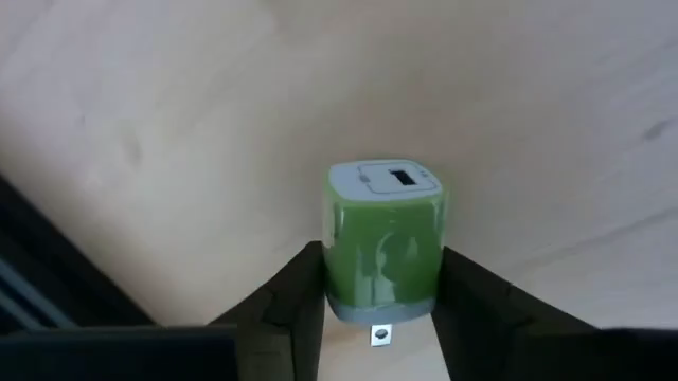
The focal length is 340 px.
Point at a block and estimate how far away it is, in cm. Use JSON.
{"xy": [382, 238], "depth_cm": 7.7}
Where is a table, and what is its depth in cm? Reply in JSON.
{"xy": [551, 116], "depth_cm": 8.2}
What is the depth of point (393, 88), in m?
0.084
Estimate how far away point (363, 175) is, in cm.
8.7
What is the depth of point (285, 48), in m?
0.083
